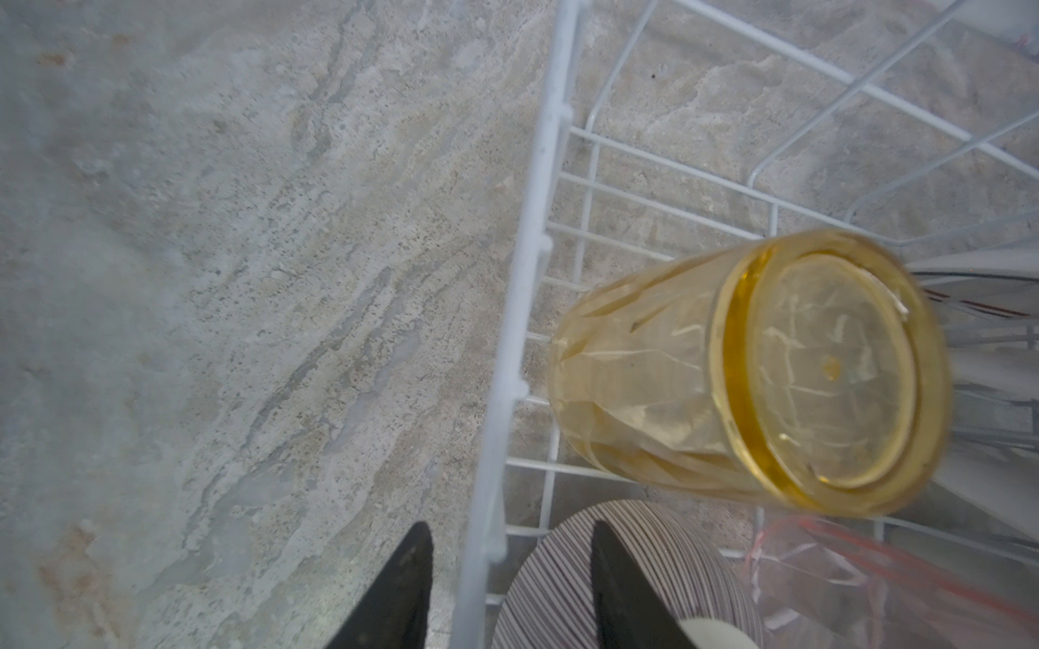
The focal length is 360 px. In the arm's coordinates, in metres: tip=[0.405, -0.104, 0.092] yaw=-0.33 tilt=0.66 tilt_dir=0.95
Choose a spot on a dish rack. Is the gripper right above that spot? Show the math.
Dish rack: at (777, 214)
Where the gripper would land: (469, 478)
Gap right in the picture ≈ 0.198 m
Gap up in the picture ≈ 0.143 m
Picture right, in the arm's axes = (cos(yaw), sin(yaw)) = (cos(-0.33), sin(-0.33)) = (0.946, -0.324)
Picture up, in the arm's axes = (-sin(yaw), cos(yaw)) = (0.324, 0.946)
Move = gap right × picture right + gap up × picture up = 0.198 × (0.946, -0.324) + 0.143 × (0.324, 0.946) = (0.234, 0.071) m
New position = tip + move = (0.405, -0.104) + (0.234, 0.071) = (0.639, -0.033) m
Distance to move = √(0.234² + 0.071²) = 0.245 m
Lined up (within 0.02 m)? 0.245 ≥ 0.02, so no
